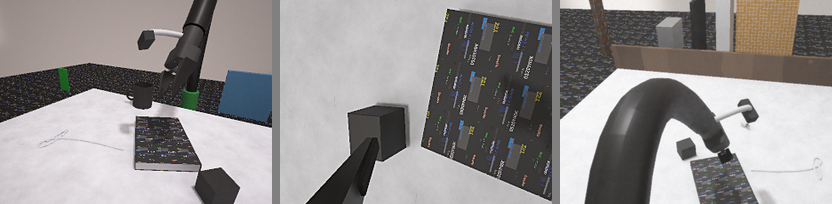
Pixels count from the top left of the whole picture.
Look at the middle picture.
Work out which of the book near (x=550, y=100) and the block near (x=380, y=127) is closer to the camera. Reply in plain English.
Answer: The book.
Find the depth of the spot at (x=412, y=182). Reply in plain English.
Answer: 13.6 inches.
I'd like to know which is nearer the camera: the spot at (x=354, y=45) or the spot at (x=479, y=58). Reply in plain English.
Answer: Pretty sure it's the spot at (x=479, y=58).
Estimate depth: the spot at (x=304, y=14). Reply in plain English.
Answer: Around 15.6 inches.
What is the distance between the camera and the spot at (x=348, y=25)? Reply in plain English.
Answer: Around 14.0 inches.
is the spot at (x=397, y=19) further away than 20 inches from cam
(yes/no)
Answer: No.
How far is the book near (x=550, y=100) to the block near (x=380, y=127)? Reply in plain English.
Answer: Best guess: 7.0 inches.
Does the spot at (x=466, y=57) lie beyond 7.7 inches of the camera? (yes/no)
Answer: Yes.
